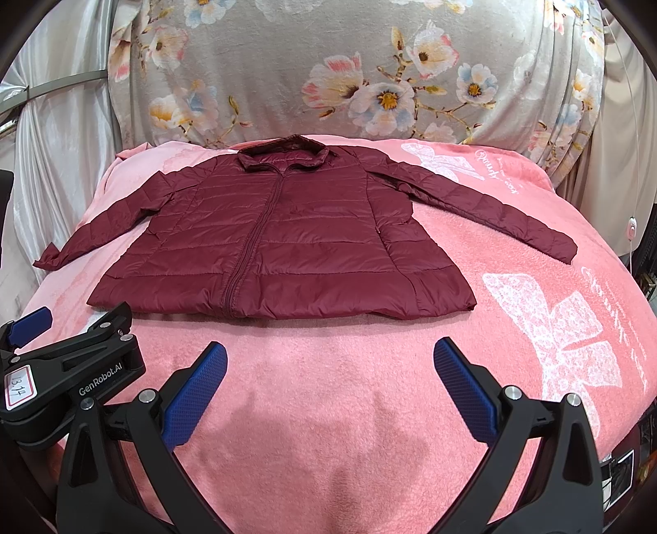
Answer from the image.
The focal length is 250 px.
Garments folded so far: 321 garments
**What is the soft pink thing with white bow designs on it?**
It is a pink blanket.

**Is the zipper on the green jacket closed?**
The jacket is maroon, not green, and its zipper looks closed.

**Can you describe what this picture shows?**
A maroon quilted jacket lies spread out with its sleeves extended on a pink blanket, with floral fabric behind it and black robot grippers with blue pads in front.

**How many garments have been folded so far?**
So far, 321 garments have been folded.

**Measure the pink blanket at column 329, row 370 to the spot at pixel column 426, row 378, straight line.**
Roughly 9.0 centimeters.

